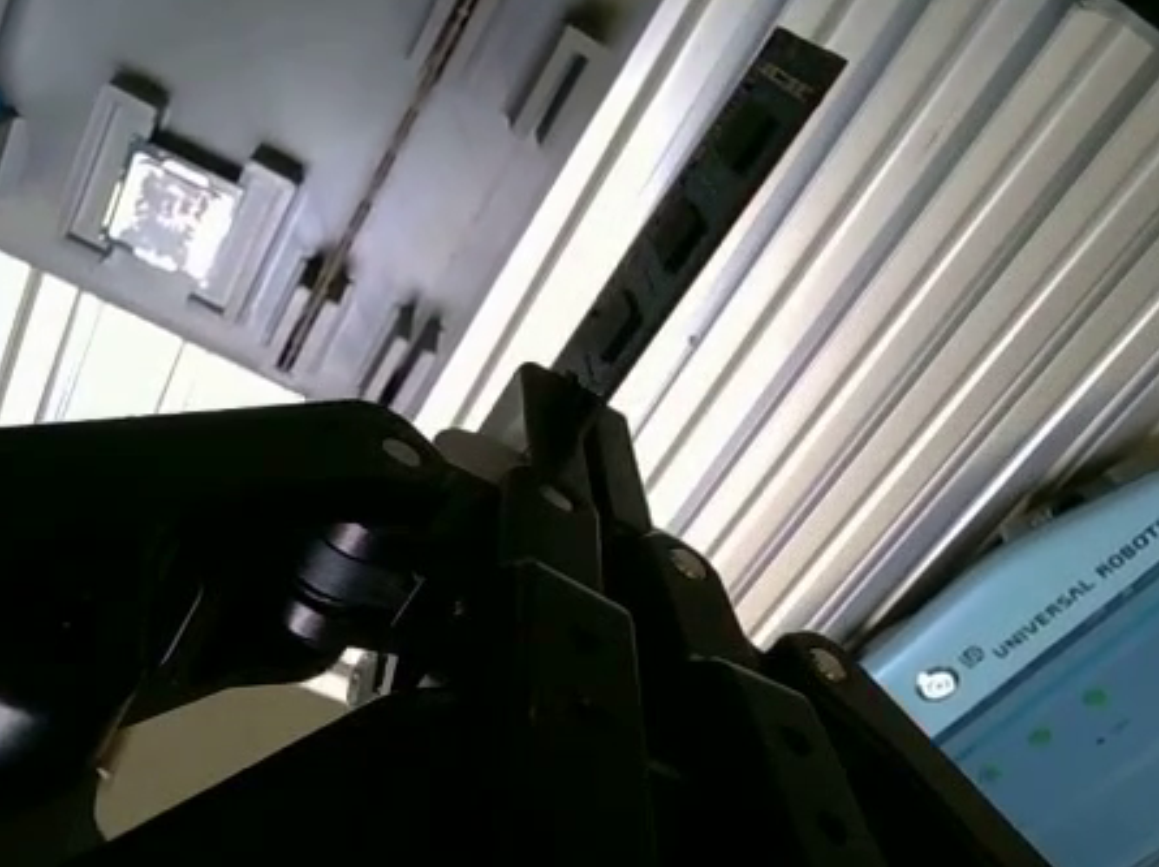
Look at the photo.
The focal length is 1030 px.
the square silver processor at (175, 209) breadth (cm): 3.7
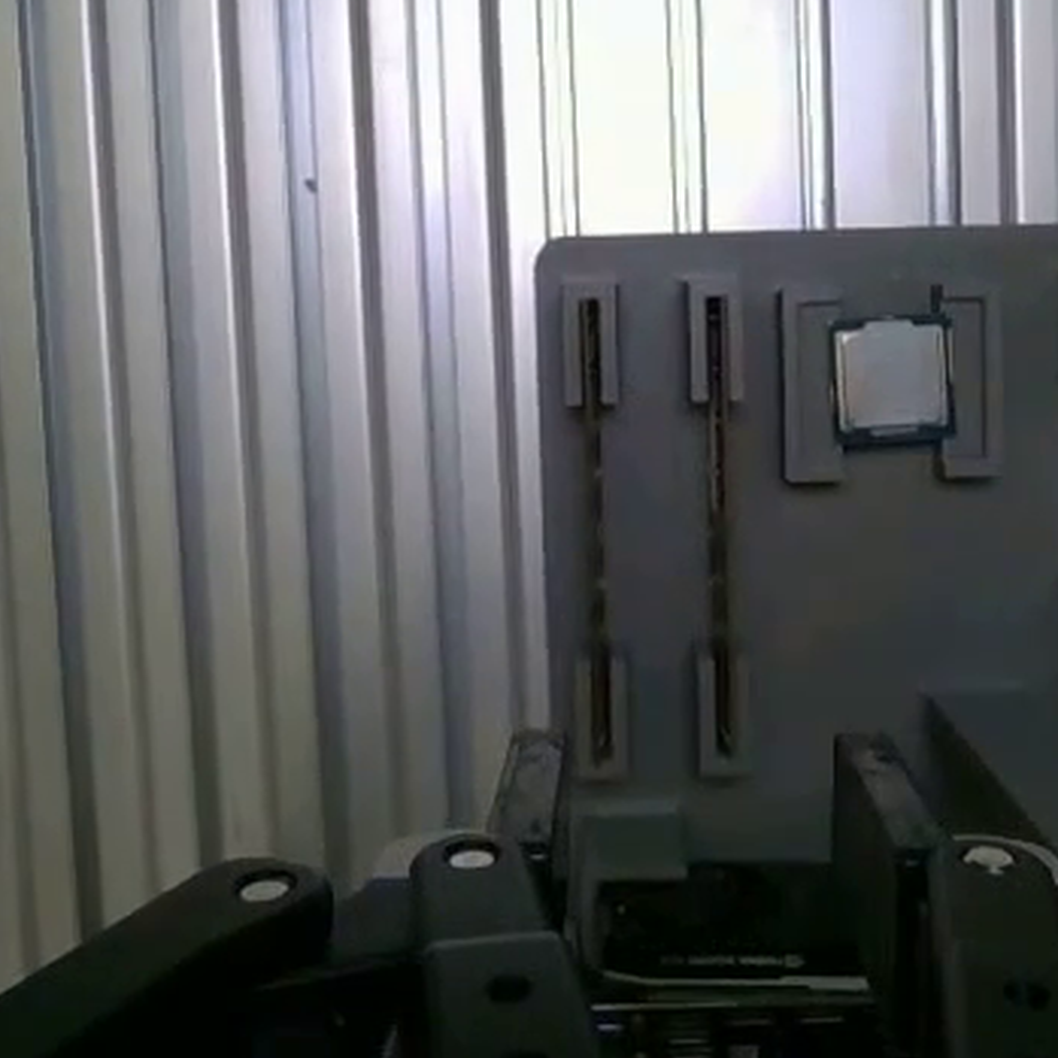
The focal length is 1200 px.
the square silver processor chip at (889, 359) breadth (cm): 3.4
